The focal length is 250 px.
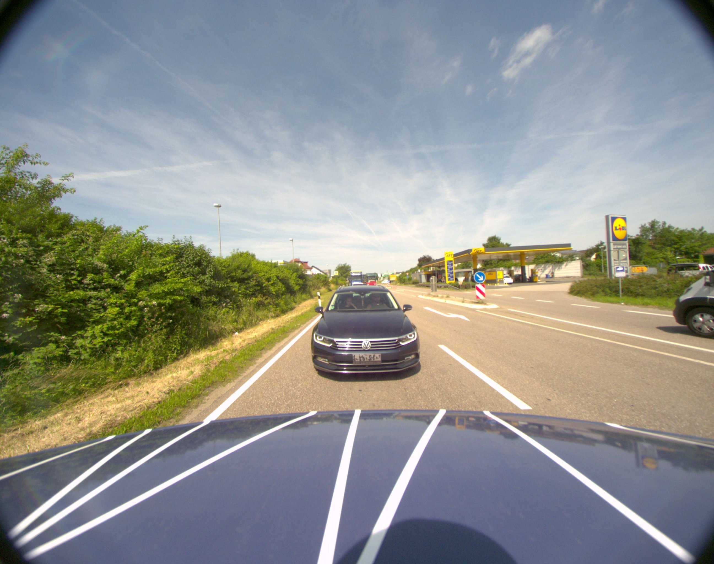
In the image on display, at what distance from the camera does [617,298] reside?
14872 mm

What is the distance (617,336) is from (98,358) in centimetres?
1315

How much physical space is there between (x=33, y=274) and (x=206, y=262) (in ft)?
16.4

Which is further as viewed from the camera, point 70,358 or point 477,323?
point 477,323

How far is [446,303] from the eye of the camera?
16.2m

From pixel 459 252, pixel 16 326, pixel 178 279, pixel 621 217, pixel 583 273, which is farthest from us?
pixel 583 273

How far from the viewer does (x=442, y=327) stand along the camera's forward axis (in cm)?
877

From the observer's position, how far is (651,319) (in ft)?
29.7

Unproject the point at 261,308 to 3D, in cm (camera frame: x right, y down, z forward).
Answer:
(-570, 141, 1481)

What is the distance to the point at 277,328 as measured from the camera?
9352 mm

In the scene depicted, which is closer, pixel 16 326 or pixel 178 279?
pixel 16 326

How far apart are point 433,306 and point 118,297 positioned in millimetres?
13711

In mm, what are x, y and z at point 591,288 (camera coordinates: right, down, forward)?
(15883, 233, 17099)

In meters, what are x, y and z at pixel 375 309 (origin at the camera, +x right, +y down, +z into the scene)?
(0.40, 0.58, 5.87)

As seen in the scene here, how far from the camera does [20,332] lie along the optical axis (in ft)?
15.7

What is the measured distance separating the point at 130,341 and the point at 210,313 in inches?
154

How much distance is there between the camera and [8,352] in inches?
187

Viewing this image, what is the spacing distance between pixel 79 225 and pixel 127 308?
5.12 metres

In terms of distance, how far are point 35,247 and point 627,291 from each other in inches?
985

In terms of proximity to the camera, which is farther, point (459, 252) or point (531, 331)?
point (459, 252)

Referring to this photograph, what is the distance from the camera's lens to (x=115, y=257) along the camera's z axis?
703 centimetres

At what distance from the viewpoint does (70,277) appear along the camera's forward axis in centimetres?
627

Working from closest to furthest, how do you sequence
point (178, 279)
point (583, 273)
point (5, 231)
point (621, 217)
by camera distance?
1. point (5, 231)
2. point (178, 279)
3. point (621, 217)
4. point (583, 273)
